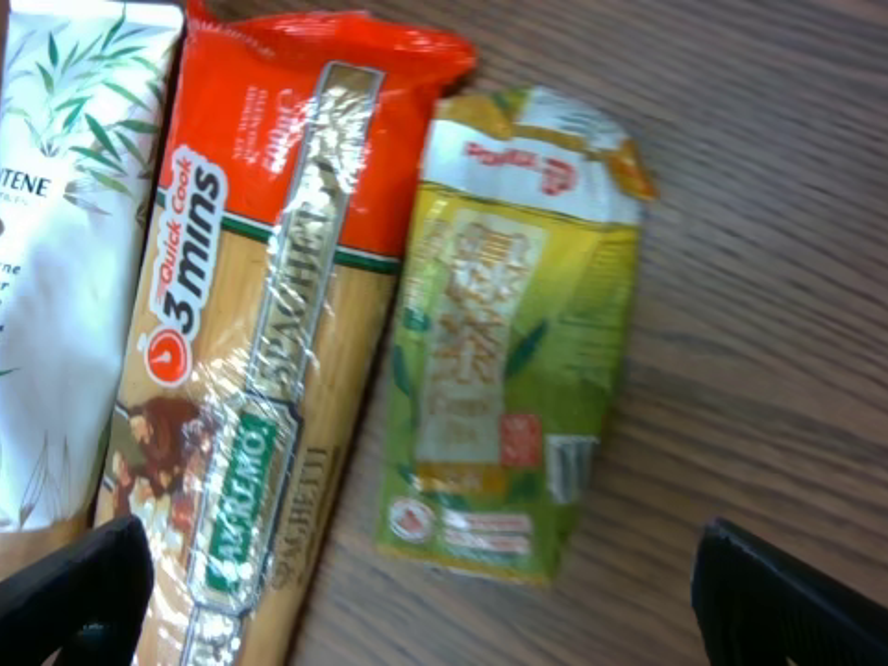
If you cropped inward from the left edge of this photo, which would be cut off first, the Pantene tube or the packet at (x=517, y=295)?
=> the Pantene tube
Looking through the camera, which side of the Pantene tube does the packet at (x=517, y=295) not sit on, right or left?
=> left
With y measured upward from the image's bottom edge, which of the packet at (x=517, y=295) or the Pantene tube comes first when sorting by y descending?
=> the Pantene tube
